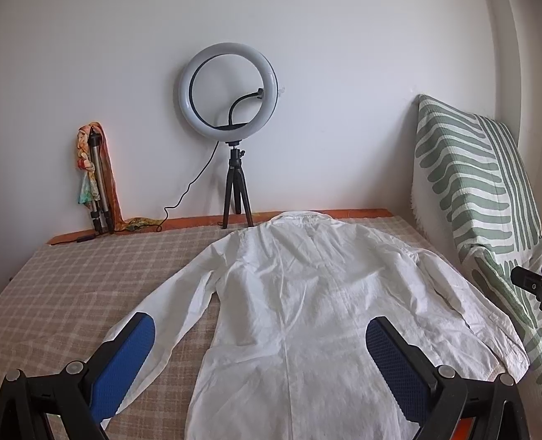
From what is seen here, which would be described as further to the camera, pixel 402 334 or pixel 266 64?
pixel 266 64

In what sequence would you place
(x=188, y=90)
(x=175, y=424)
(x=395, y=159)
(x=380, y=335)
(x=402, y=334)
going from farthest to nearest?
1. (x=395, y=159)
2. (x=188, y=90)
3. (x=402, y=334)
4. (x=175, y=424)
5. (x=380, y=335)

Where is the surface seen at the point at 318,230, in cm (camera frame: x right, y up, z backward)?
(11.9, -2.5, -63.8)

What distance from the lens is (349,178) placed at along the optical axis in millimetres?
766

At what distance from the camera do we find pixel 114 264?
517mm

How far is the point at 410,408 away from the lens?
5.8 centimetres

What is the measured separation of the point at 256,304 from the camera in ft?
1.25

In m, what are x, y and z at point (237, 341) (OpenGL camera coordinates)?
(-0.046, -0.172, -0.331)

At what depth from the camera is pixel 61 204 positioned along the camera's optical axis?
0.65 m

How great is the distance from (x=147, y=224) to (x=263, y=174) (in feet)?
1.23

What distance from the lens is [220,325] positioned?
361mm

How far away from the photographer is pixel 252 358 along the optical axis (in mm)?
305

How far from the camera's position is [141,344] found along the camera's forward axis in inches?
3.37

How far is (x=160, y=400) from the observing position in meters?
0.24

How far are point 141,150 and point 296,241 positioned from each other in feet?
1.62

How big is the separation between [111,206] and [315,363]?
679 mm

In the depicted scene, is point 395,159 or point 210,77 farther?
point 395,159

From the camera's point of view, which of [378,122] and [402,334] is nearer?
[402,334]

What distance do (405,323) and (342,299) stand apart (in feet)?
0.39

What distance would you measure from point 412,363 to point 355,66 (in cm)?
76.3

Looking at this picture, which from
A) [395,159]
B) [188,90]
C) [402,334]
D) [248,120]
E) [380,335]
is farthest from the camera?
[395,159]

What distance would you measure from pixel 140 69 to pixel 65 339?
66.5 centimetres

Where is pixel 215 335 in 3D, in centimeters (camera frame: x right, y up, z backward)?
(-8.2, -17.0, -34.3)
